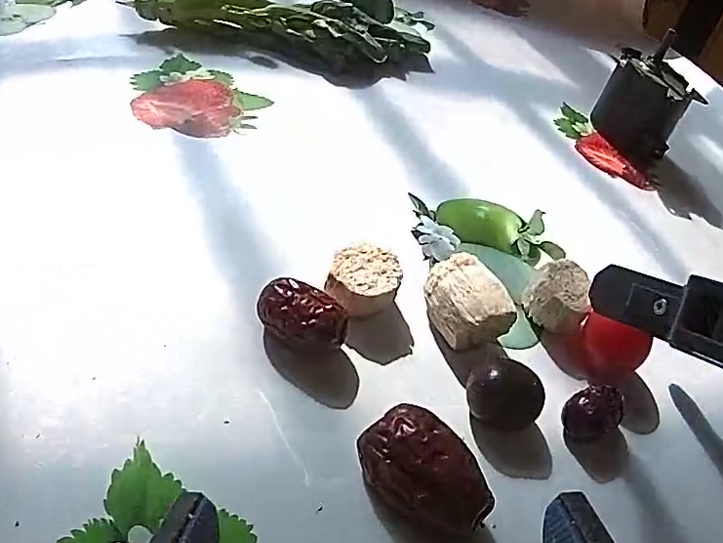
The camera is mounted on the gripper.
Operator: which way does the dark round fruit at 506,396 need to move to get to the small date at 295,313? left or right?
Robot: left
Operator: If the small date at 295,313 were slid to the dark round fruit at 506,396, which way would it move in the image, down or up?
Robot: down
Operator: Does the dark round fruit at 506,396 have a width below 1 centimetre?
Robot: no
Operator: The gripper's maximum opening is 4.9 centimetres. Is the small date at 295,313 narrow enough to go between the fingers?
Robot: yes
